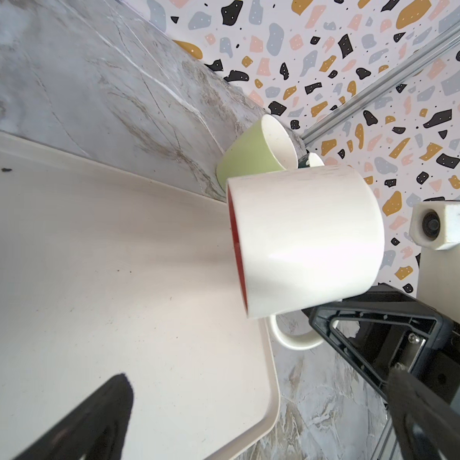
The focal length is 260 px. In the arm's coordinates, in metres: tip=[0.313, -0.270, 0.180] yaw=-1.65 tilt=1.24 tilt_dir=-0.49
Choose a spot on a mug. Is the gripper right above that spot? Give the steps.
Mug: at (304, 243)
Where the gripper would land: (87, 403)
Offset right in the image ≈ 0.017 m
Offset up in the image ≈ 0.061 m
Image right, in the arm's axes = (cos(yaw), sin(yaw)) = (cos(-1.65), sin(-1.65)) = (-0.079, -0.997)
Image up, in the arm's axes = (-sin(yaw), cos(yaw)) = (0.997, -0.079)
Move = offset right × image right + offset up × image up = 0.017 × (-0.079, -0.997) + 0.061 × (0.997, -0.079) = (0.059, -0.022) m
Target = tip + move = (0.313, -0.270) + (0.059, -0.022) = (0.372, -0.292) m
Length of the move = √(0.059² + (-0.022)²) = 0.063 m
Lined up (within 0.02 m)? 0.063 ≥ 0.02, so no
